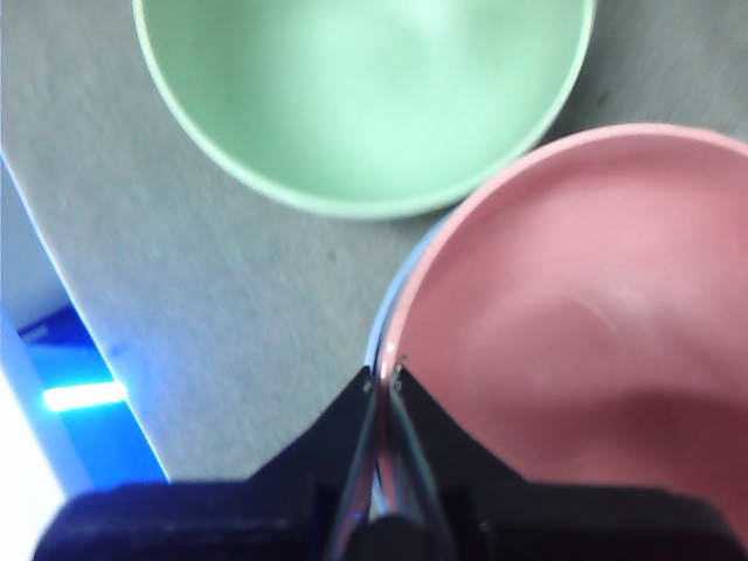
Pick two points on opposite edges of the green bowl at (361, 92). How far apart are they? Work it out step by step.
Real size ≈ 12.2 cm
Opposite edges: (170, 109), (559, 109)
Size in pixels = 559 − 170 = 389 px
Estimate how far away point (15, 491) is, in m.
0.235
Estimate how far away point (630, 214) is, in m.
0.161
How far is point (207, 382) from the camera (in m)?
0.235
